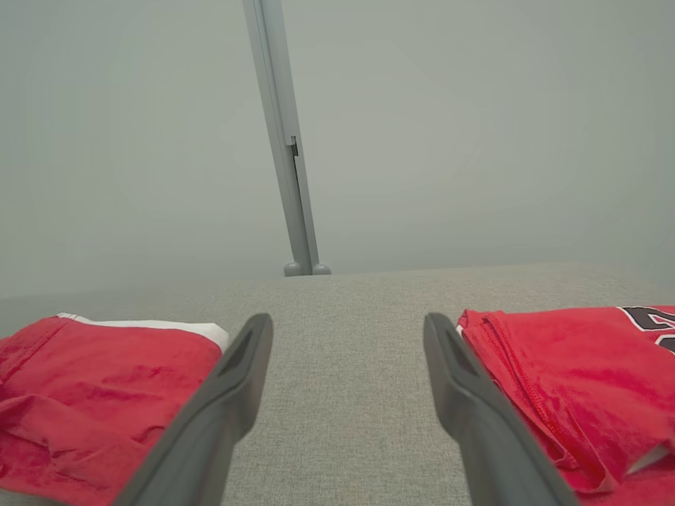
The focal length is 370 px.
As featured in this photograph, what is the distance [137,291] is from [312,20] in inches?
19.89

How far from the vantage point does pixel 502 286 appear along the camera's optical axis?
0.435m

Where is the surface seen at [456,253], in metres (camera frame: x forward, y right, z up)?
(0.776, 0.244, -0.001)

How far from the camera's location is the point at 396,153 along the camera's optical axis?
2.323 ft

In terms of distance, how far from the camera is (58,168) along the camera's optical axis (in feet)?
2.622

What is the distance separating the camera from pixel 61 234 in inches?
34.16

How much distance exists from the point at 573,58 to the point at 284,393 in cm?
67.6

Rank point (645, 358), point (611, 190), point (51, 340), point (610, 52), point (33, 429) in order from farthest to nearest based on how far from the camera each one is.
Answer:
point (611, 190), point (610, 52), point (51, 340), point (645, 358), point (33, 429)

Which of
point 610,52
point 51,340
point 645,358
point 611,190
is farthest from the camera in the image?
point 611,190

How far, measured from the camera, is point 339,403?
28.1 cm

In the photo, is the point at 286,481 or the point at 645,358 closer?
the point at 286,481

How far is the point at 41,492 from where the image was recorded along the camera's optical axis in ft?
0.660

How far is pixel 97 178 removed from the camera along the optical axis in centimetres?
80.2

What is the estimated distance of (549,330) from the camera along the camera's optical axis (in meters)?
0.294

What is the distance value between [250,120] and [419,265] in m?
0.442

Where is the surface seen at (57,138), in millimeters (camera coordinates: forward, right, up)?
(771, -569, 233)

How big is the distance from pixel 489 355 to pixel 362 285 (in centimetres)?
21.6

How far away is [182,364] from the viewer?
0.294 metres

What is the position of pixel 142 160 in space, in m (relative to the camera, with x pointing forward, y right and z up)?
(0.776, -0.397, 0.186)

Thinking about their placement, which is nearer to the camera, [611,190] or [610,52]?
[610,52]

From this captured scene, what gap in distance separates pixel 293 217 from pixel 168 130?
0.290m

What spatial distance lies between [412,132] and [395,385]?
0.516 metres
